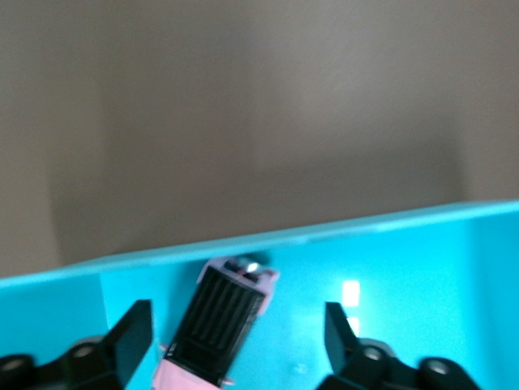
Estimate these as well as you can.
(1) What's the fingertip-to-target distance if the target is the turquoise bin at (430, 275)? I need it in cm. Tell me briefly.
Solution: About 15.7 cm straight-line.
